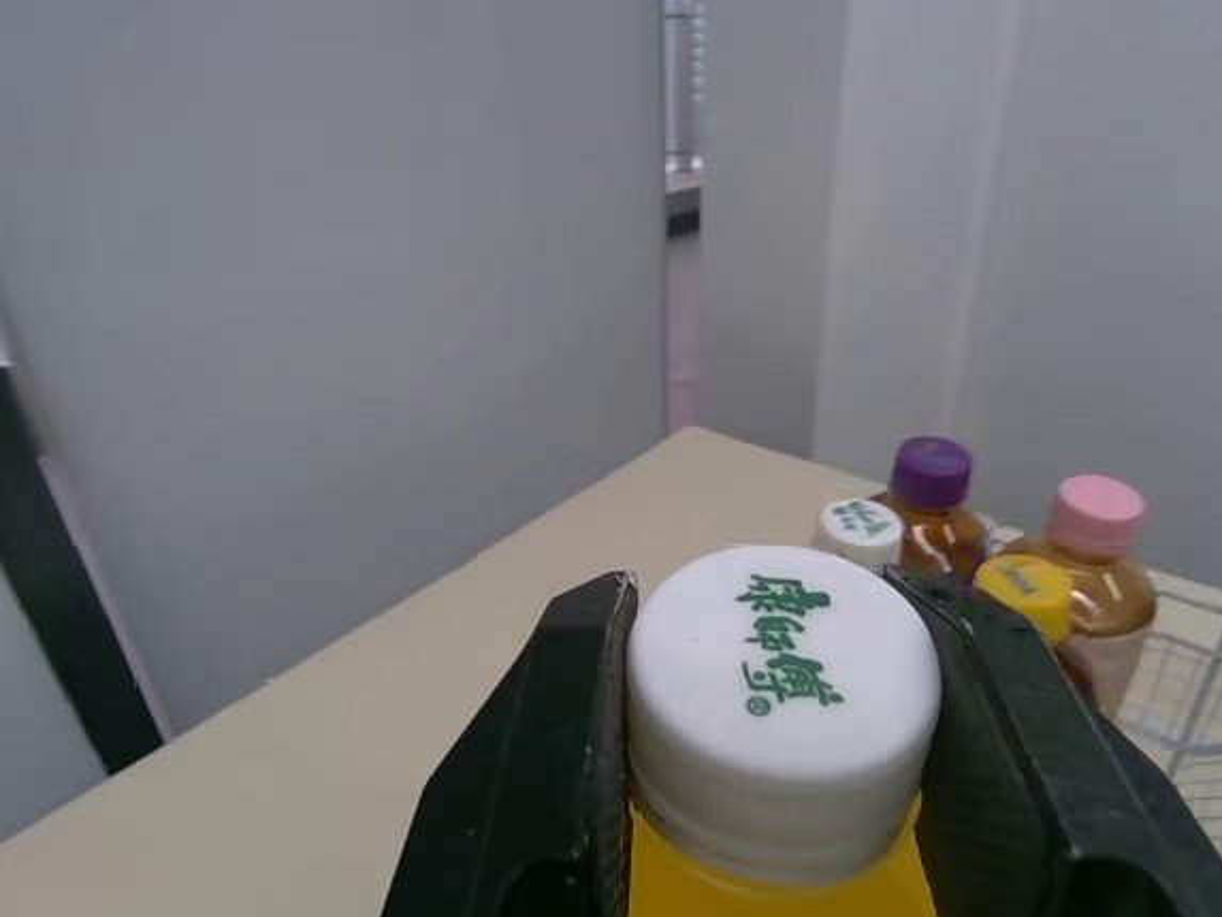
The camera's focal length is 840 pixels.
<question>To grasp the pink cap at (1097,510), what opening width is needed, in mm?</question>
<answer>For the pink cap at (1097,510), the width is 30 mm.</answer>
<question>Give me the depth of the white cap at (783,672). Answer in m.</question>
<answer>Seen from the camera, the white cap at (783,672) lies at a depth of 0.079 m.</answer>
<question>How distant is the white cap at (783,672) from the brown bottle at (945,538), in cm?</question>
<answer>From the brown bottle at (945,538) to the white cap at (783,672) it is 27.3 cm.</answer>
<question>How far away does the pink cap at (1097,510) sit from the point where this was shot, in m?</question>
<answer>The pink cap at (1097,510) is at a depth of 0.300 m.</answer>
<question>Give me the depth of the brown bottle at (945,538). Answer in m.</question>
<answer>The z-distance from the camera to the brown bottle at (945,538) is 0.334 m.</answer>
